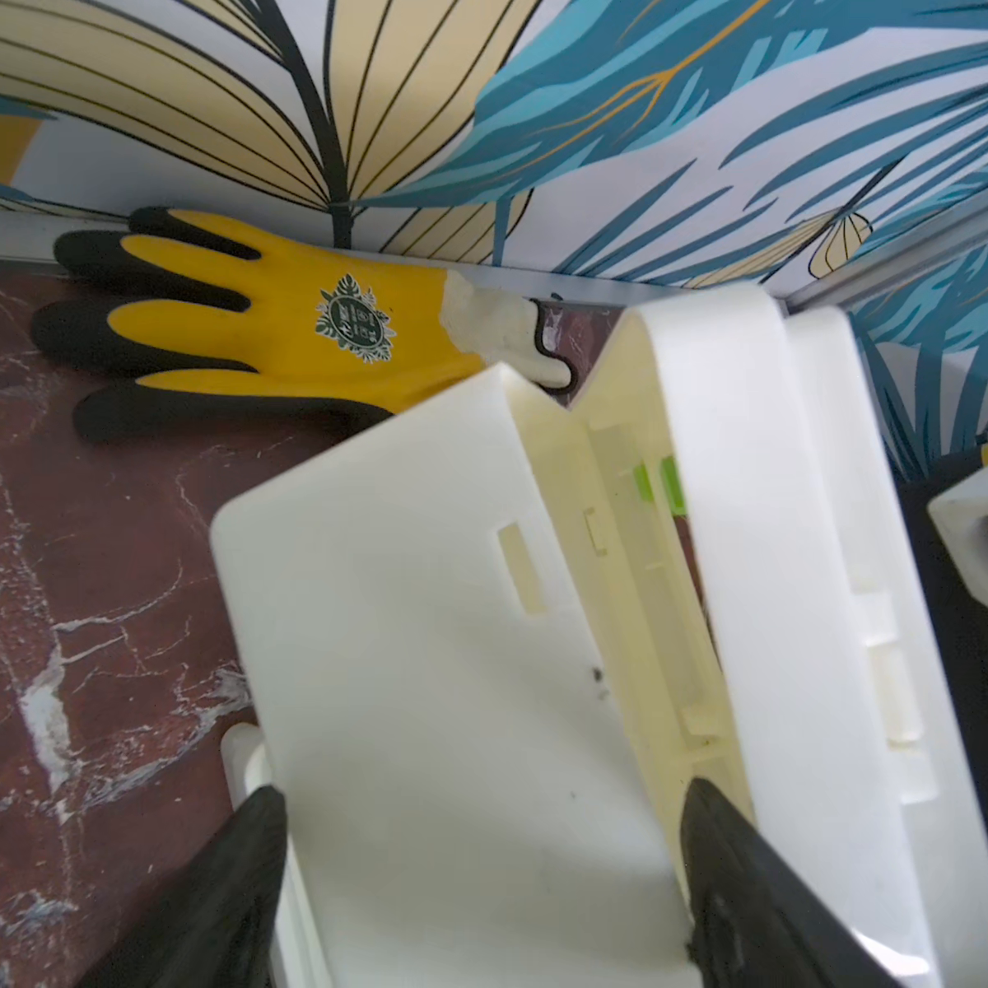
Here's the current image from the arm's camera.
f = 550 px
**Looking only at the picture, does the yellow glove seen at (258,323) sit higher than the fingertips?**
Yes.

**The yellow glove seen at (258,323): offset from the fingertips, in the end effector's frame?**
Move 95 mm to the left, 41 mm up and 184 mm forward.

